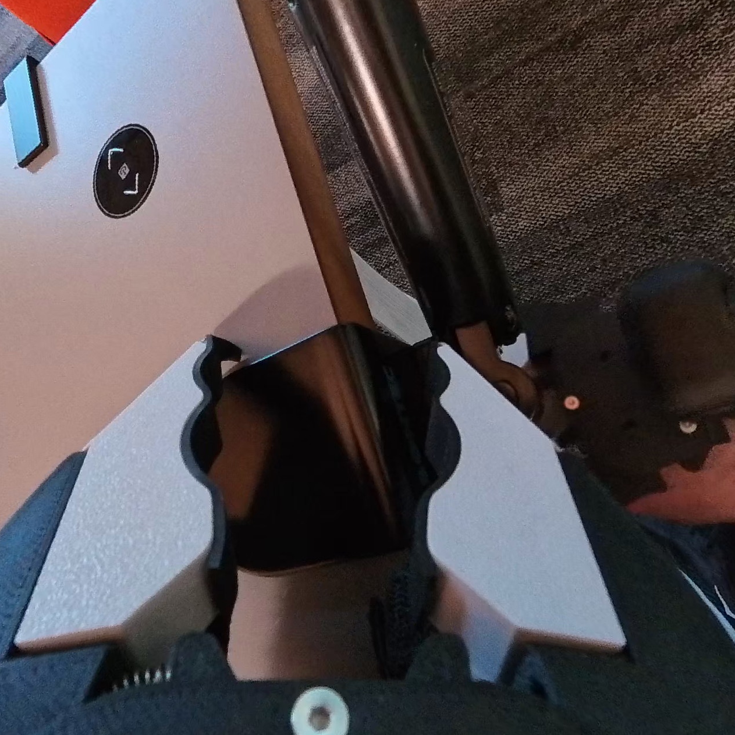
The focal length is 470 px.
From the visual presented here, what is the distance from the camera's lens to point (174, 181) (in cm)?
16.2

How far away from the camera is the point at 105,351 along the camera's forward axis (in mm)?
169

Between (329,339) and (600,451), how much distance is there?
146 mm

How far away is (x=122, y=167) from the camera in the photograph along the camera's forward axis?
173mm

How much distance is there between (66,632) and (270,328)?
0.321 ft

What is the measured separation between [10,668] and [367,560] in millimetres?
85

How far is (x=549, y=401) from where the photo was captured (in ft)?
0.729

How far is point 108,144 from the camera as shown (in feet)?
0.583

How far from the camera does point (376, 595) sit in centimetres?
12.1

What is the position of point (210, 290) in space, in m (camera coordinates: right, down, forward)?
(-0.053, -0.025, 0.152)

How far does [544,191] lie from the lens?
0.854 meters

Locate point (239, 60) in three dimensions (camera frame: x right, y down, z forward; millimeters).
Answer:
(-43, -99, 155)

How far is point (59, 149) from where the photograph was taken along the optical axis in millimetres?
189

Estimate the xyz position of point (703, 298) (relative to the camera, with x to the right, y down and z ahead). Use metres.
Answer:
(0.087, -0.017, 0.133)

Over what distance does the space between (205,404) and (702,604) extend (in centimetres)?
9.1

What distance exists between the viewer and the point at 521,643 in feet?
0.200

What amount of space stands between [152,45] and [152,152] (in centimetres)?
4.0
